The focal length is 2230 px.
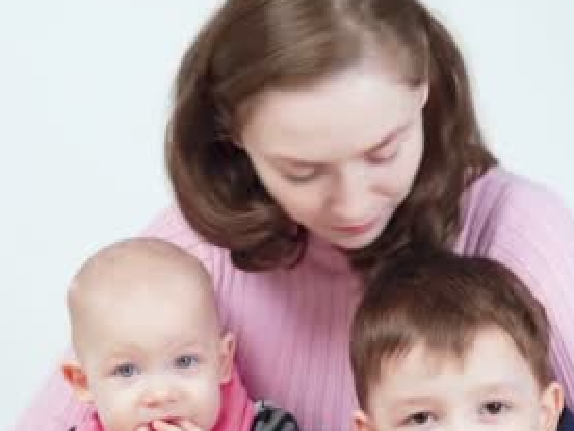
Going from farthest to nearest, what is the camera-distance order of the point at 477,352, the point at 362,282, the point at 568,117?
the point at 568,117
the point at 362,282
the point at 477,352

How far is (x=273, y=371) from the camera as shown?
379 centimetres

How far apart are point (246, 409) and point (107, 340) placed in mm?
313

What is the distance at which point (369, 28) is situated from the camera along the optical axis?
3231 millimetres

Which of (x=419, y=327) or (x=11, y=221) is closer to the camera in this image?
(x=419, y=327)

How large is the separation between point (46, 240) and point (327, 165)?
2.50 metres

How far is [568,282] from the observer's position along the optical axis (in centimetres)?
345

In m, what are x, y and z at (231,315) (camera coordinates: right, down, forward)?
(-0.09, 0.17, 3.81)

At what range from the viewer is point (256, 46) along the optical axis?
3.25 meters

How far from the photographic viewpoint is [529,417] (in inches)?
122

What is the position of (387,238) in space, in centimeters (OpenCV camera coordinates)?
(16, 4, 354)

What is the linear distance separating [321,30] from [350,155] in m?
0.18

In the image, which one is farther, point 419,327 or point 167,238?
point 167,238

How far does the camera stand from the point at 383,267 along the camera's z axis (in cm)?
352

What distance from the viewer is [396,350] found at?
10.3ft

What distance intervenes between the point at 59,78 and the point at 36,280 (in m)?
0.58

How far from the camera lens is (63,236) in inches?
221

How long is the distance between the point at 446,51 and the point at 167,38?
240cm

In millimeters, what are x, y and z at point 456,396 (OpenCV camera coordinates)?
(232, 248, 3070)

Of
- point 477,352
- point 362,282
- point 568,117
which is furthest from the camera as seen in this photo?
point 568,117

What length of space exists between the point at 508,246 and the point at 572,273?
0.37ft

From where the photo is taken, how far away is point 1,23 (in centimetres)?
585

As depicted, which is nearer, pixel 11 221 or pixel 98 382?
pixel 98 382
